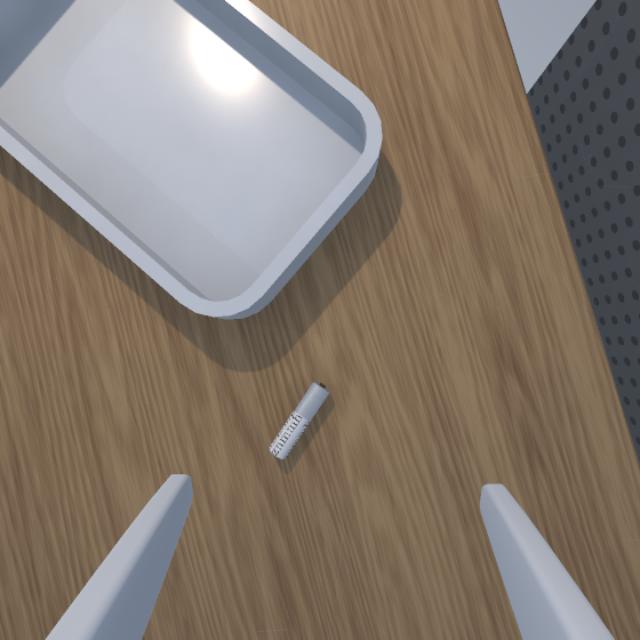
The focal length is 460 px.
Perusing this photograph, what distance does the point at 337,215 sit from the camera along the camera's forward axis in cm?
24.0

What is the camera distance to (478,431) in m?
0.247

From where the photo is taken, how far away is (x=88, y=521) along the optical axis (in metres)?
0.256

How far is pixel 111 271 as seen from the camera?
26.2 cm

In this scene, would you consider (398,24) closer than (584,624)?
No

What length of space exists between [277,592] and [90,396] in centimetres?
15.1

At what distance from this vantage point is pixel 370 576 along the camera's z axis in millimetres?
247

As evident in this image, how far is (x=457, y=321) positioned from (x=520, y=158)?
0.319 ft

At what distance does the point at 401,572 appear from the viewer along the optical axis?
0.246m

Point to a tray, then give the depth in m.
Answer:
[186, 137], 0.260 m

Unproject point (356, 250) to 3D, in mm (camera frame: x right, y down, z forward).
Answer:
(20, -39, 255)

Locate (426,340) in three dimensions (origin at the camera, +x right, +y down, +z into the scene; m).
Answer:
(0.059, 0.011, 0.251)

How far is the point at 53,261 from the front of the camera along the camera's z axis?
0.264 meters

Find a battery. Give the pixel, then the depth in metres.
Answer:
(298,421), 0.242 metres

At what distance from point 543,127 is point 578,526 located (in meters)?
0.783

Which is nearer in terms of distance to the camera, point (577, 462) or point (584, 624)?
point (584, 624)

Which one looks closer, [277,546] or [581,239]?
[277,546]

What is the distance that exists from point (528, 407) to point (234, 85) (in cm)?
24.3

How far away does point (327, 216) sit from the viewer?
228 millimetres
